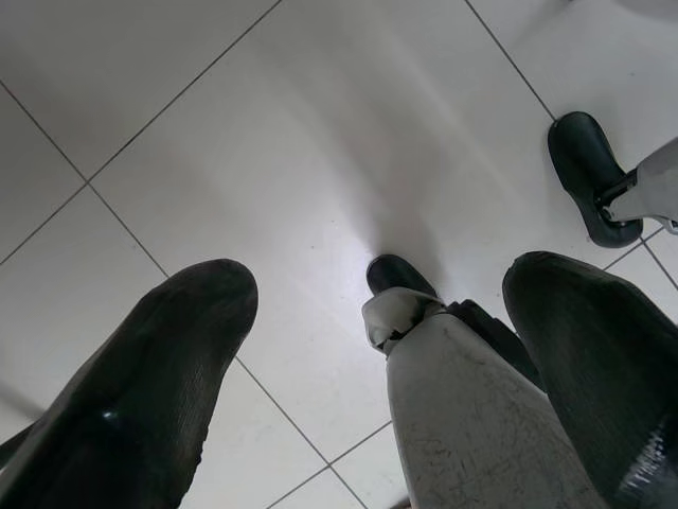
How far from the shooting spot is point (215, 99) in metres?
0.590

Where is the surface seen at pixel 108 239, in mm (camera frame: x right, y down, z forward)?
(-350, -24, 637)

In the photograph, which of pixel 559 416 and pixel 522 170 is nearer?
pixel 559 416

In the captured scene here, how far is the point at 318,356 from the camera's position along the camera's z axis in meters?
0.645

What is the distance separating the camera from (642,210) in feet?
1.562

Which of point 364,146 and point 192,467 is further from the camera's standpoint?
point 364,146

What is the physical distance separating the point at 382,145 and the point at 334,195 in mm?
97

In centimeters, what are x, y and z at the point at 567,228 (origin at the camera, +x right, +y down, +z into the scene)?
(31.3, -3.8, 60.0)

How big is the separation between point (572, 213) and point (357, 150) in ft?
1.026

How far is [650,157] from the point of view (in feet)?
1.445

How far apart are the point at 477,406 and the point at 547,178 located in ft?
1.754

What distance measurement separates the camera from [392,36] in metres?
0.576

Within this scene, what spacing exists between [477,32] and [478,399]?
1.863 feet

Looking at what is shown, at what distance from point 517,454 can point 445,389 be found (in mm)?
49

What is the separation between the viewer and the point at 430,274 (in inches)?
24.30

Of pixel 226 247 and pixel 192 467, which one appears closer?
pixel 192 467

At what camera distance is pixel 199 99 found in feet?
1.943

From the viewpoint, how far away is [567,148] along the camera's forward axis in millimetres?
569

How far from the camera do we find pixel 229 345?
88mm

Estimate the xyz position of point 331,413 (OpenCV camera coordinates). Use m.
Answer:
(-0.019, 0.241, 0.658)

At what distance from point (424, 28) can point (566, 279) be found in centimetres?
58.6
